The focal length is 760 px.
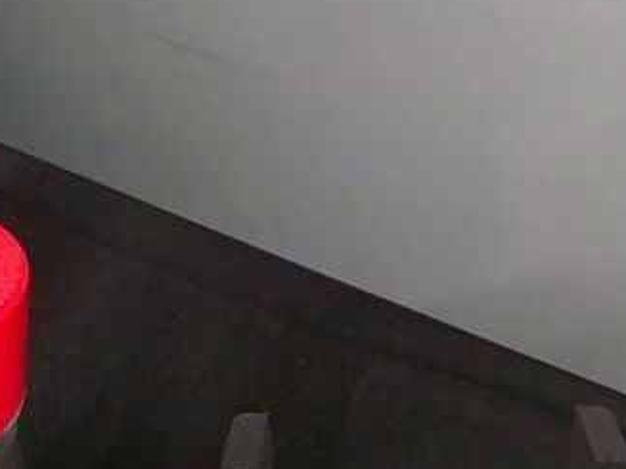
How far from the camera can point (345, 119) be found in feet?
2.171

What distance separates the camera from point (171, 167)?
746 millimetres

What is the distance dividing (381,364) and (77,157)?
1.717 feet

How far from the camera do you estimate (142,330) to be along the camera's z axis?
33.4 cm

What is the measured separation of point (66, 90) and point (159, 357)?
1.601 ft

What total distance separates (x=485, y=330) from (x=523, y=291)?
61mm

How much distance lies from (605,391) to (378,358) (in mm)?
115

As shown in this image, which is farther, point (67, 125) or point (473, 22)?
point (67, 125)

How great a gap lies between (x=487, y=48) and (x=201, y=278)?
340 mm

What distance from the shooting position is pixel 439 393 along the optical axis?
1.120 ft

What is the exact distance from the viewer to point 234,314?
0.353 m

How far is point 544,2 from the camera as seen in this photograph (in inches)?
21.90

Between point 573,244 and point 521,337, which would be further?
point 521,337

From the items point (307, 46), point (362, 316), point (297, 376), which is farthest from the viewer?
point (307, 46)

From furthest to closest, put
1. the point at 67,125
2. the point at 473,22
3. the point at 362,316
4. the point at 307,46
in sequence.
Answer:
the point at 67,125 → the point at 307,46 → the point at 473,22 → the point at 362,316

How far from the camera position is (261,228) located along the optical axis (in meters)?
0.750

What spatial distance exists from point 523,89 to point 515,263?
16.8cm

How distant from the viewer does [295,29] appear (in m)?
0.633

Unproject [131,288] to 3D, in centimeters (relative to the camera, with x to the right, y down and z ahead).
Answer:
(-8.2, 2.3, 35.2)

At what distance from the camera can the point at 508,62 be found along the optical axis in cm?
58.9

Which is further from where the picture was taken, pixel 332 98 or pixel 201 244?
pixel 332 98

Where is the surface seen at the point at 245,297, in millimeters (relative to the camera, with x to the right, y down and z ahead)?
(-31, 29, 363)

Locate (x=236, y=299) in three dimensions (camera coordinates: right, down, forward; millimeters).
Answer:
(-35, 30, 361)
